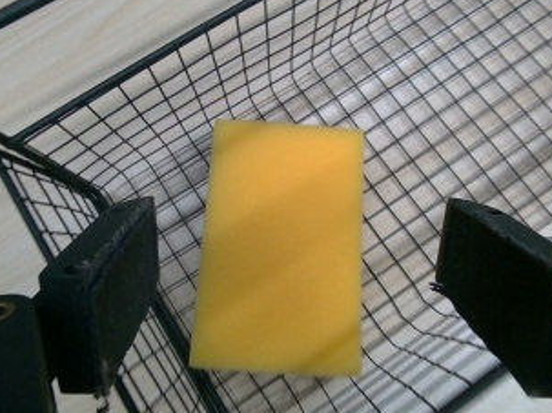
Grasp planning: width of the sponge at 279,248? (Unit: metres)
0.07 metres.
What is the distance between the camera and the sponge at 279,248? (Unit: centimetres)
17 centimetres.
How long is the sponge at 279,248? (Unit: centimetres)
11 centimetres.
